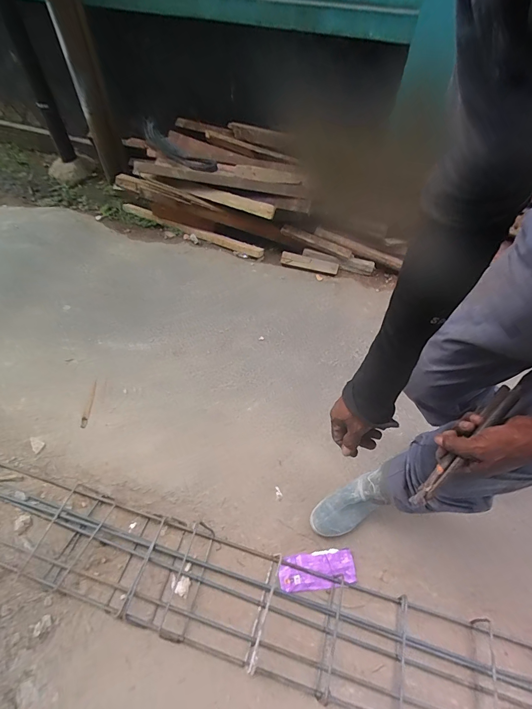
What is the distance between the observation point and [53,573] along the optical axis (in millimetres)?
849

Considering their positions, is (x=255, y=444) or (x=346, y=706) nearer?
(x=346, y=706)

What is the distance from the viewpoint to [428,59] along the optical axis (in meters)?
1.188

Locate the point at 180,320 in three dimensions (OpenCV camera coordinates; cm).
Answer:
(-34.6, -13.7, 136.0)

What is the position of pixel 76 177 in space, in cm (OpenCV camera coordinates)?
(-107.9, -101.4, 192.7)

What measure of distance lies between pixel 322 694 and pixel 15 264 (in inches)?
72.33

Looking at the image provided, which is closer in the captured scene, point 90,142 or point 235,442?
point 235,442

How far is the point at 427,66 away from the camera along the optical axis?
1.198m

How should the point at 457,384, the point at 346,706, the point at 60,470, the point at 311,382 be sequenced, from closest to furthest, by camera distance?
the point at 457,384 → the point at 346,706 → the point at 60,470 → the point at 311,382

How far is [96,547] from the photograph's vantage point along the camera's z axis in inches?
35.43

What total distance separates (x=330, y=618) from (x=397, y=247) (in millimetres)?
1375

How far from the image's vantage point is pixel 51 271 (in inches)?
58.22

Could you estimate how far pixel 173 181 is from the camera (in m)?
1.552

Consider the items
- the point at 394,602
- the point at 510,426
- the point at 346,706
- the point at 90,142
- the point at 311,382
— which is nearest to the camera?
the point at 510,426

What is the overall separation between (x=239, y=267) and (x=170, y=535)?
109.6 centimetres

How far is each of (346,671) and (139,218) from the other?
1911mm

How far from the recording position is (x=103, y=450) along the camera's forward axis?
1.041 metres

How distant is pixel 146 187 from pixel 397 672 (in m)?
1.918

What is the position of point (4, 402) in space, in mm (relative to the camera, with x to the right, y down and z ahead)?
(-867, 158, 1120)

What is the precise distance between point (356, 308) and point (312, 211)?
461 millimetres

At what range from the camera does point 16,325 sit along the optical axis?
50.59 inches

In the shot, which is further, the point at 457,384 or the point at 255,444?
the point at 255,444

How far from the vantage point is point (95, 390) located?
1152 millimetres
